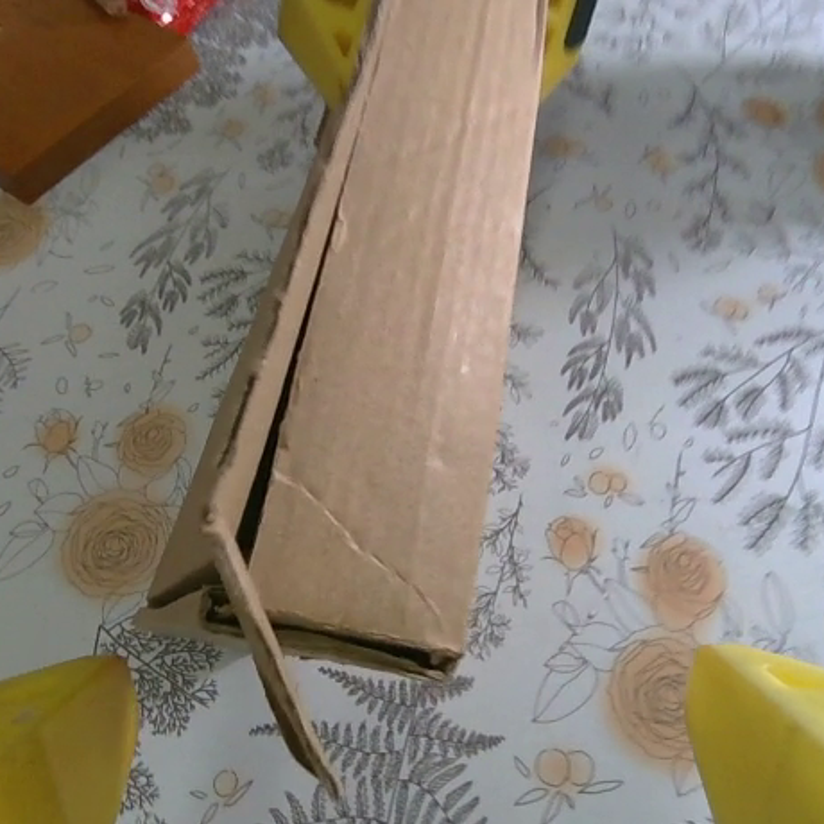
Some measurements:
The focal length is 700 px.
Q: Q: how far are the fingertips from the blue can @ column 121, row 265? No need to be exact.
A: can't see any blue can
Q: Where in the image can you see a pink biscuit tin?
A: not in the image
